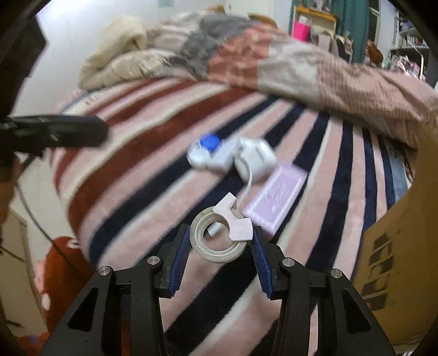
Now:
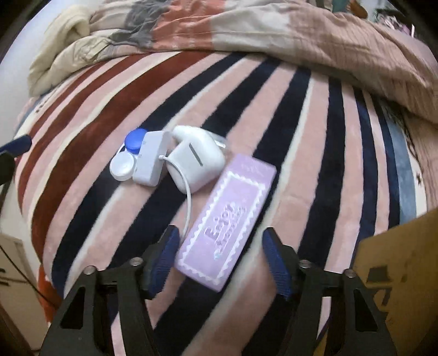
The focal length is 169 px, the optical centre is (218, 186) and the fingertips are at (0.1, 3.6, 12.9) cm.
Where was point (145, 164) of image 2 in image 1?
[221, 157]
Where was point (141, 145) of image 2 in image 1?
[216, 145]
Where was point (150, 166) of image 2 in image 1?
[223, 159]
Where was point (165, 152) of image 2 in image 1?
[236, 152]
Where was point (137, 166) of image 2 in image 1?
[212, 158]
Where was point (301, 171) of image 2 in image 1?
[322, 179]
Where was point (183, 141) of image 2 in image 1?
[249, 147]
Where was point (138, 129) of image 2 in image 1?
[212, 136]
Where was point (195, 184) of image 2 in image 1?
[256, 175]
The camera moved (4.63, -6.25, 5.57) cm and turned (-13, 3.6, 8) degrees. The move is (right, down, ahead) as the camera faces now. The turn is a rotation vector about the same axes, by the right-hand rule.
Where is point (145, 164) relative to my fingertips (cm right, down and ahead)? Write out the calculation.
Same point in image 1: (221, 157)
Lens distortion: too large to triangulate
Depth by eye ≈ 14.4 cm
Right of the camera ≈ -6.7 cm
Down from the camera ≈ -2.0 cm
Offset = (right, down, depth) − fingertips = (-6.7, -2.0, 14.4) − (0.1, 3.6, 12.9) = (-6.8, -5.6, 1.5) cm
Would the fingertips close on that exact spot? no
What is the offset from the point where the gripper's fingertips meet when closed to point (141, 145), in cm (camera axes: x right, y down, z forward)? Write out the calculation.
Same point in image 1: (216, 145)
Lens distortion: too large to triangulate
Depth by eye ≈ 15.0 cm
Right of the camera ≈ -7.5 cm
Down from the camera ≈ -4.1 cm
Offset = (right, down, depth) − fingertips = (-7.5, -4.1, 15.0) − (0.1, 3.6, 12.9) = (-7.6, -7.7, 2.1) cm
Would the fingertips close on that exact spot? no
